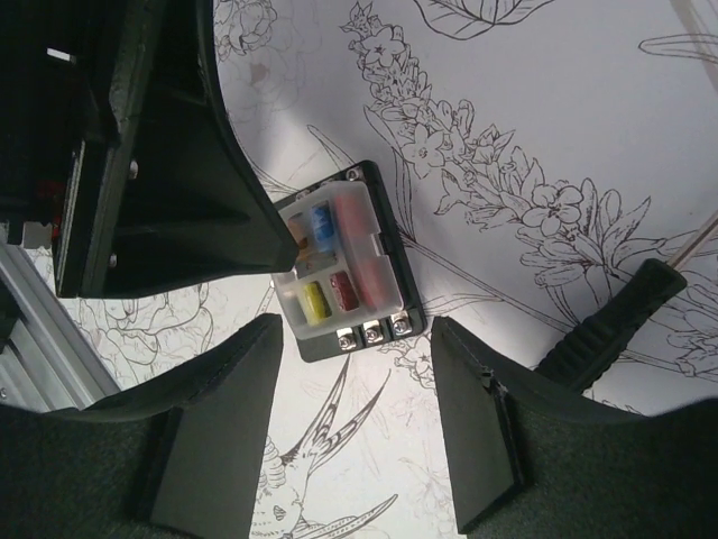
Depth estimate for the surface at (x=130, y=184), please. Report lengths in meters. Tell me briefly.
The estimated depth of the surface at (x=130, y=184) from the camera is 0.128m.
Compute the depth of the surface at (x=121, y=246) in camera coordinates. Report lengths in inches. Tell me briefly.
The distance from the camera to the surface at (x=121, y=246) is 5.4in.
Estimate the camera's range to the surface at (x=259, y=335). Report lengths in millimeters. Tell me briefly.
In this image, the depth of the surface at (x=259, y=335) is roughly 116mm.
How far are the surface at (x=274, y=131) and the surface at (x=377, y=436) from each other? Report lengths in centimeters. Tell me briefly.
distance from the surface at (x=274, y=131) to the surface at (x=377, y=436) is roughly 16.7cm
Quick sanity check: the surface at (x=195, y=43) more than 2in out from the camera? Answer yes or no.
Yes
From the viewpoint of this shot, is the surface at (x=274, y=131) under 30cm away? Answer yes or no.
Yes
